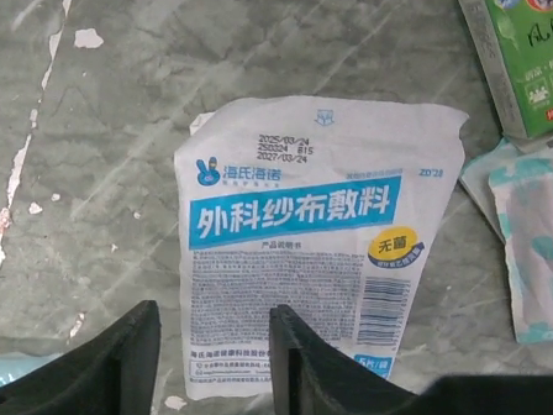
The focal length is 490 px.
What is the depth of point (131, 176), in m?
0.171
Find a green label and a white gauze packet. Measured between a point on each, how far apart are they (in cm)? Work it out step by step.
Green label: at (542, 4), depth ≈ 14.8 cm
White gauze packet: at (315, 197), depth ≈ 16.3 cm
Offset across the image ≈ 8.9 cm
Depth offset = 16.3 - 14.8 = 1.5 cm
Distance = sqrt(offset across the image^2 + depth offset^2) = sqrt(8.9^2 + 1.5^2) = 9.0 cm
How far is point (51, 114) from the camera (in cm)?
16.2
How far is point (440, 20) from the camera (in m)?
0.166
